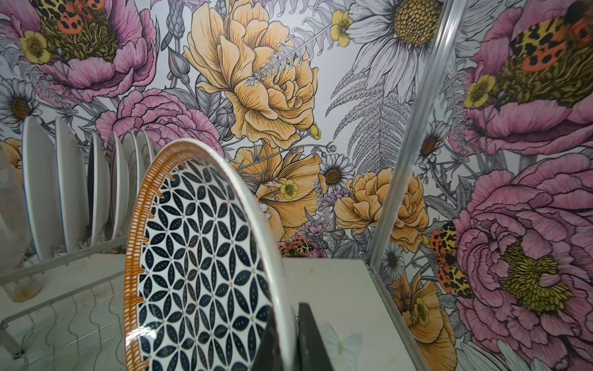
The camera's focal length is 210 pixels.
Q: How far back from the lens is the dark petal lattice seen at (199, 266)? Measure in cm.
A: 17.6
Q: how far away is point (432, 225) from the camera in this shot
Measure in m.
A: 0.549
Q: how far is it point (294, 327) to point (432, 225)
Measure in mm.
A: 607
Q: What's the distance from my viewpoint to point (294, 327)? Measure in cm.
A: 7.1
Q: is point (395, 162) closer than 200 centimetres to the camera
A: Yes.
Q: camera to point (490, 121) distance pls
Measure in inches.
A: 16.3
